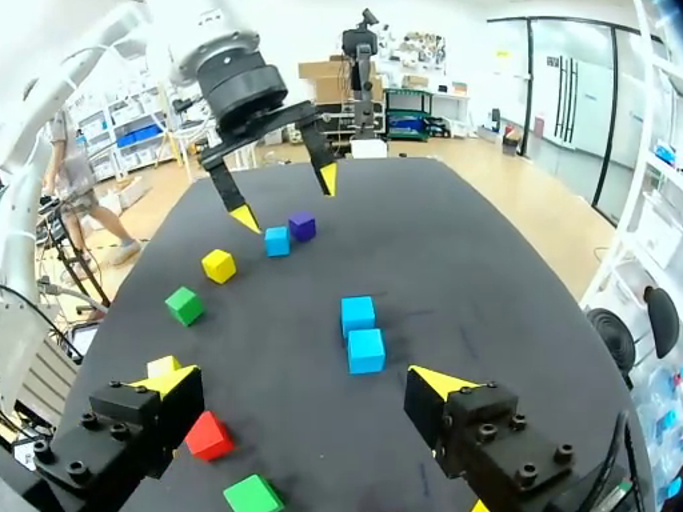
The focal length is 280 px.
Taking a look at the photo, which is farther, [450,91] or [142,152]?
[450,91]

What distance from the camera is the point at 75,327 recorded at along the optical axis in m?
0.72

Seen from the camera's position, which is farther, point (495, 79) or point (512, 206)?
point (495, 79)

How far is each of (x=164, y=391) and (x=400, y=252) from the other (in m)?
0.36

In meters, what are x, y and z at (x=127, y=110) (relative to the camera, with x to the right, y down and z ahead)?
(-3.264, -2.401, 3.029)

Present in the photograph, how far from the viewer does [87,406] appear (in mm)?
181

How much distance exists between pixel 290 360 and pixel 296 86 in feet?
14.08

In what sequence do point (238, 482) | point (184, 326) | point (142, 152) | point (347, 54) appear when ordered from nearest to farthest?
point (238, 482), point (184, 326), point (347, 54), point (142, 152)

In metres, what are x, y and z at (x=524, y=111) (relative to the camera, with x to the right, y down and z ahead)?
(2.944, -2.296, 3.314)

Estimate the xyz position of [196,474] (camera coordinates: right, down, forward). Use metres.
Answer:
(-0.115, 0.180, 0.157)

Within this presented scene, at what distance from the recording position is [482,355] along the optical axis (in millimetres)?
255

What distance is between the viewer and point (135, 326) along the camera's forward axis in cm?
28.3

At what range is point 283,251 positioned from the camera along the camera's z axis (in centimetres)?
39.1

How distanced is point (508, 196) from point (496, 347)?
2.65 metres

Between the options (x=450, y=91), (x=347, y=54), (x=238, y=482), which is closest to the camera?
(x=238, y=482)

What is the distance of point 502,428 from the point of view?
5.6cm

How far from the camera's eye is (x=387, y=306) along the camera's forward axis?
1.038 ft

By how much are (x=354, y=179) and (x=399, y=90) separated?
3871mm

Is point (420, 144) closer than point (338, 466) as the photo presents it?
No

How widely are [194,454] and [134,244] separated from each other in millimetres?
2293

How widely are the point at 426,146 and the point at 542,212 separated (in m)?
1.95

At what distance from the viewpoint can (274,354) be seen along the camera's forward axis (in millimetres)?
264

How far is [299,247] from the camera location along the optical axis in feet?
1.35
